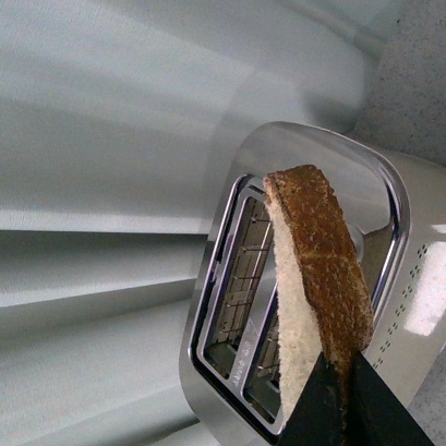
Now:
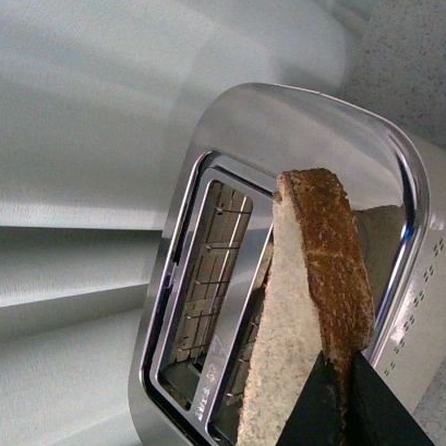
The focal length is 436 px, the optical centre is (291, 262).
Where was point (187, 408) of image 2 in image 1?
[226, 377]
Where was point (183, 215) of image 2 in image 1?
[225, 223]
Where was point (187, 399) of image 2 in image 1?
[226, 371]
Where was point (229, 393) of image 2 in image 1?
[260, 366]
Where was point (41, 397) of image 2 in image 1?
[110, 368]
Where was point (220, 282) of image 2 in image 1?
[254, 278]
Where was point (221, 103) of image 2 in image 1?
[255, 136]
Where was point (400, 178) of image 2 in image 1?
[388, 199]
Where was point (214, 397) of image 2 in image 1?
[247, 368]
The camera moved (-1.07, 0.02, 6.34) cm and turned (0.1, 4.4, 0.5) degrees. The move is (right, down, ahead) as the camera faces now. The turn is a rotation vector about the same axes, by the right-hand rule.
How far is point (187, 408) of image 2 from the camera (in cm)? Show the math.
Match in image 1: (226, 377)
Lens distortion: small
Without the rotation = (226, 377) rotated by (-0.1, -4.4, -0.5) degrees = (192, 380)
Parallax in y = 380 - 408 = -28 px
Pixels from centre = 380 - 262 = 118 px
Depth = (focal length * move down - pixels from centre * move ahead) / parallax = (436 * 0.02 - 118 * 6.34) / (-28) = (8.72 - 748.12) / (-28) = -739.4 / (-28) = 26.4 cm
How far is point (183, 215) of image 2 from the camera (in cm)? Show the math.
Match in image 1: (225, 223)
Lens distortion: small
Without the rotation = (225, 223) rotated by (-0.1, -4.4, -0.5) degrees = (190, 224)
Parallax in y = 224 - 215 = 9 px, too small to triangulate
Depth by eye ~ 26.0 cm
